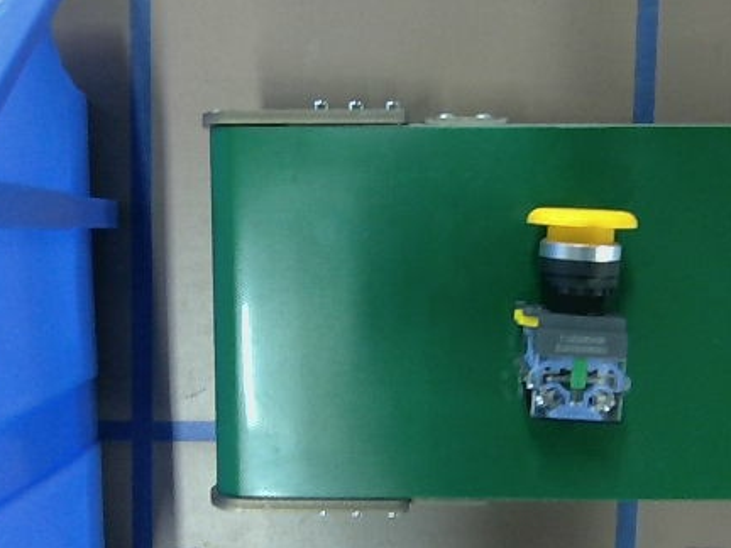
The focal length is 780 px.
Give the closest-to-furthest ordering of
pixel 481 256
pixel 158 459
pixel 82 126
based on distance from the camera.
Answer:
pixel 481 256
pixel 82 126
pixel 158 459

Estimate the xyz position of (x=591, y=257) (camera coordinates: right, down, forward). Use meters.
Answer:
(0.087, -0.006, 0.300)

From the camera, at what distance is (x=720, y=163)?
1.001 ft

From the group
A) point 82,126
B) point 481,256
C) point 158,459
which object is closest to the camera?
point 481,256

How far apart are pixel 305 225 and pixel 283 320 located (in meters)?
0.039

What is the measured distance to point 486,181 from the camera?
30.9 centimetres

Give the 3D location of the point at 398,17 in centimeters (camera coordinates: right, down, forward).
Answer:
(1.6, -12.1, 37.1)

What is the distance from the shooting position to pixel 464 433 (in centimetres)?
31.4

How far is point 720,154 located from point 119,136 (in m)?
0.268

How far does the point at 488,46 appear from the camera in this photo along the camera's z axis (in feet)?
1.215

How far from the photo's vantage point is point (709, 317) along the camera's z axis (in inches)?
12.16

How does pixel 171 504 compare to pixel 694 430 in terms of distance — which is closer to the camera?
pixel 694 430

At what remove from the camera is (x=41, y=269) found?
31.8 cm

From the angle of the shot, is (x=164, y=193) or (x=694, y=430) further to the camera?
(x=164, y=193)

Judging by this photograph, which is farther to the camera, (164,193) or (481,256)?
(164,193)

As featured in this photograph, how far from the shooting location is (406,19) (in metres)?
0.371

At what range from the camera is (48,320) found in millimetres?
324

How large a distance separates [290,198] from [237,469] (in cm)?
11.1

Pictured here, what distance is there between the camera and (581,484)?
31.3 cm

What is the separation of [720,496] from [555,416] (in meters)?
0.079

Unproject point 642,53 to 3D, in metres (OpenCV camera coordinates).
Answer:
(0.130, -0.104, 0.367)

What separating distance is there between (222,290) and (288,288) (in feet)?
0.087

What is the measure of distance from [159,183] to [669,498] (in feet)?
0.877
